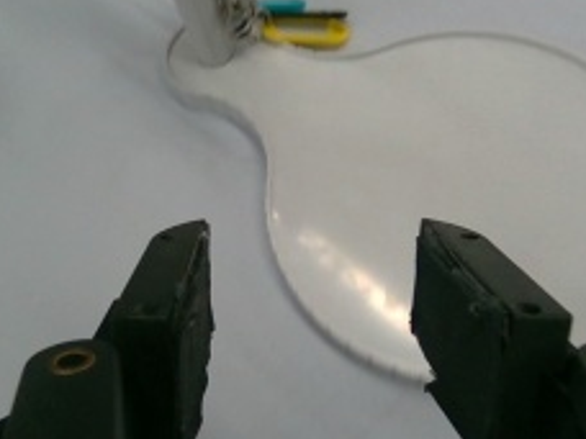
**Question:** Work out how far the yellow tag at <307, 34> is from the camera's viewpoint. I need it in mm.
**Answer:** 305 millimetres, roughly.

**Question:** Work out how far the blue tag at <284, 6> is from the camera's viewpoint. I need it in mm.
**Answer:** 318 millimetres, roughly.

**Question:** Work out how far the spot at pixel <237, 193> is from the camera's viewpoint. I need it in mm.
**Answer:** 273 millimetres, roughly.

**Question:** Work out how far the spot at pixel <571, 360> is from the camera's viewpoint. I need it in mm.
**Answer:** 72 millimetres, roughly.

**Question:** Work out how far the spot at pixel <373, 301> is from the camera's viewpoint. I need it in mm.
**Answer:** 227 millimetres, roughly.

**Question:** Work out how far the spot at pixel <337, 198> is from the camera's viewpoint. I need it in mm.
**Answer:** 250 millimetres, roughly.

